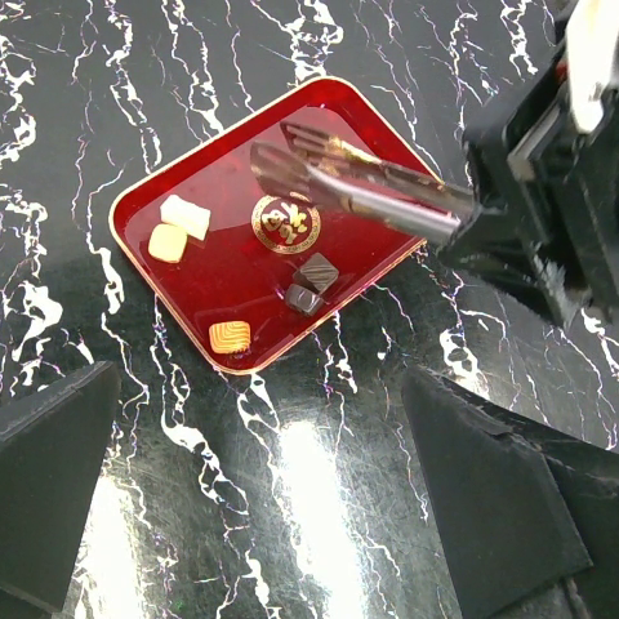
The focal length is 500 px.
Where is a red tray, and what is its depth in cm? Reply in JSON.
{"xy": [232, 276], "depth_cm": 38.4}
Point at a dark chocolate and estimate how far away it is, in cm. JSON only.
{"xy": [319, 274], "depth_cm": 37.6}
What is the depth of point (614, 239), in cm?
16.2
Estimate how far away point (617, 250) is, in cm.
16.4
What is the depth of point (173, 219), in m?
0.38
